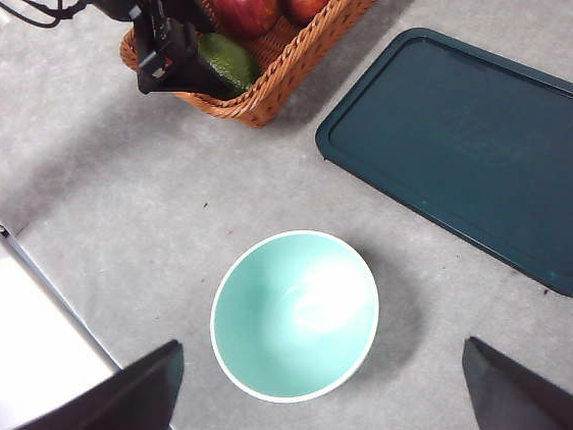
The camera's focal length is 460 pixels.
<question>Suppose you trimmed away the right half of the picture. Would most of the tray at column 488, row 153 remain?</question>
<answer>No.</answer>
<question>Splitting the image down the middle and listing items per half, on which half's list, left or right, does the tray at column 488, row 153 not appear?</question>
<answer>Left.</answer>
